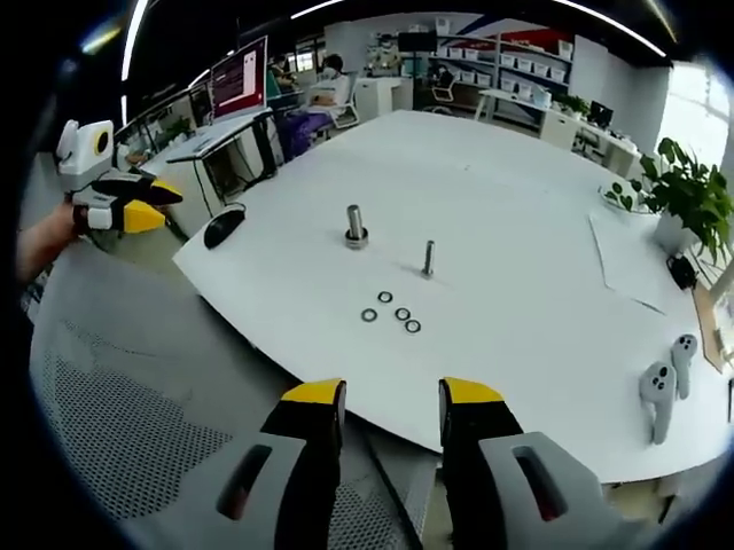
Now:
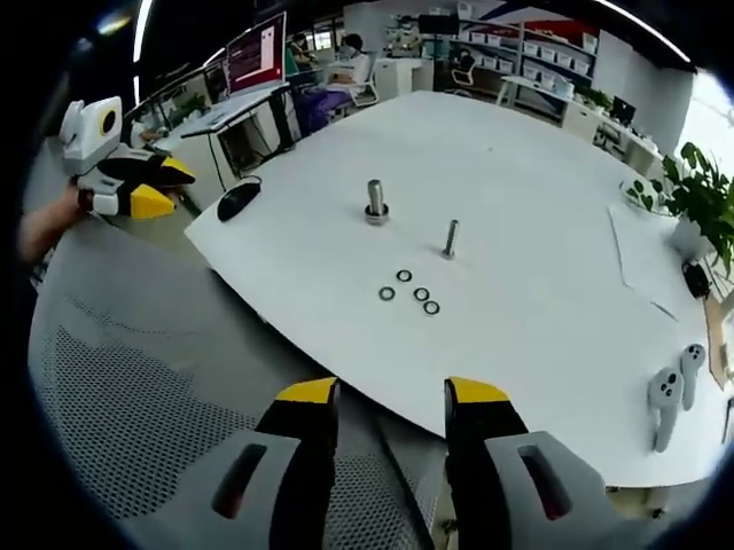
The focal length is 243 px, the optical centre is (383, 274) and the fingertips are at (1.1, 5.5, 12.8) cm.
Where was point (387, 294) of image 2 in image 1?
[369, 315]
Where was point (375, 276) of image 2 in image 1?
[357, 299]
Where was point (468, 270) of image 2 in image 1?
[448, 288]
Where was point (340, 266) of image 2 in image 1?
[322, 290]
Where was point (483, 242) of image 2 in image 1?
[461, 259]
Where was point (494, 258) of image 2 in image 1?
[473, 274]
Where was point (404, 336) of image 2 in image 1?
[388, 355]
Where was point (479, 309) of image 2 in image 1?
[461, 325]
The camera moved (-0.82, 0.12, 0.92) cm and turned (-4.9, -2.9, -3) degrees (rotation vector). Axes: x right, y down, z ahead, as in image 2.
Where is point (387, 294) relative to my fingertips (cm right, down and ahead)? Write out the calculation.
In image 1: (369, 315)
Lens distortion: small
Without the rotation = (369, 315) rotated by (4.9, 2.9, 3) degrees = (380, 293)
Parallax in x = 380 - 387 = -7 px, too small to triangulate
Estimated depth: about 28.6 cm
Right of the camera = (x - centre x) * depth / focal length = (387 - 383) * 28.6 / 243 = 0.5 cm
Down from the camera = (y - centre y) * depth / focal length = (294 - 274) * 28.6 / 243 = 2.4 cm
From the fingertips = (right, down, depth) - fingertips = (0.5, 2.4, 28.6) - (1.1, 5.5, 12.8) = (-0.6, -3.1, 15.8) cm
Between the fingers? no
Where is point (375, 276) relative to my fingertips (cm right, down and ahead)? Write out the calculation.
In image 1: (357, 299)
Lens distortion: small
Without the rotation = (357, 299) rotated by (4.9, 2.9, 3) degrees = (369, 277)
Parallax in x = 369 - 375 = -6 px, too small to triangulate
Estimated depth: about 30.1 cm
Right of the camera = (x - centre x) * depth / focal length = (375 - 383) * 30.1 / 243 = -1.0 cm
Down from the camera = (y - centre y) * depth / focal length = (276 - 274) * 30.1 / 243 = 0.2 cm
From the fingertips = (right, down, depth) - fingertips = (-1.0, 0.2, 30.1) - (1.1, 5.5, 12.8) = (-2.1, -5.3, 17.3) cm
Between the fingers? no
